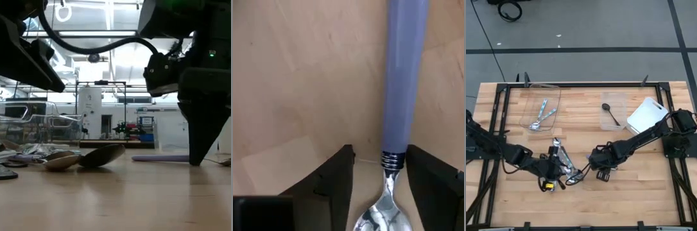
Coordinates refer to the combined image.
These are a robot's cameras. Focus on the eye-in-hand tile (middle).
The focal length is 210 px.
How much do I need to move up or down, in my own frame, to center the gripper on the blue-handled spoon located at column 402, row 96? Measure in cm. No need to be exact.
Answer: up: 3
